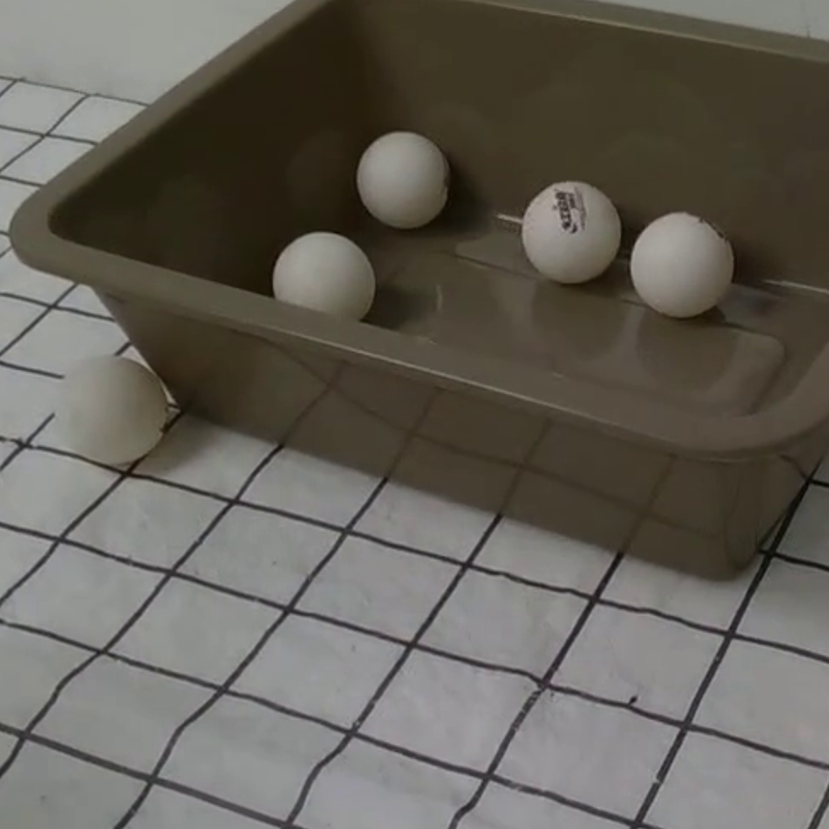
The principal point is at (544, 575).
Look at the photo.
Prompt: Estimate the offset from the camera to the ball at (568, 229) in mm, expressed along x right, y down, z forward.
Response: 10, -139, 622

